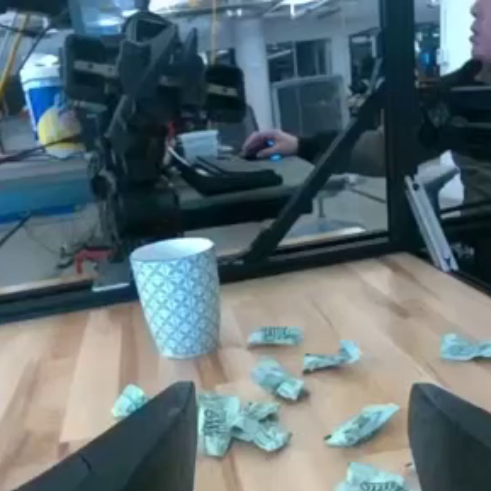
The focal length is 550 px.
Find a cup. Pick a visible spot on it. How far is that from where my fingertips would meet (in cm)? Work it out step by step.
Where the fingertips would meet: pixel (305, 407), depth ≈ 11.0 cm
Cup: pixel (175, 274), depth ≈ 49.5 cm
Forward = object depth − fingertip depth = 49.5 − 11.0 = 38.5 cm
Right of the fingertips ≈ -8.1 cm
Down from the fingertips ≈ -5.2 cm
Total distance = √(forward² + right² + down²) = √(38.5² + (-8.1)² + (-5.2)²) = 39.7 cm
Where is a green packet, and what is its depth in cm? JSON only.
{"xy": [364, 423], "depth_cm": 38.3}
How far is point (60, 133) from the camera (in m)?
1.252
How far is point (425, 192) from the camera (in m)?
0.723
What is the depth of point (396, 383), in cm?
43.4
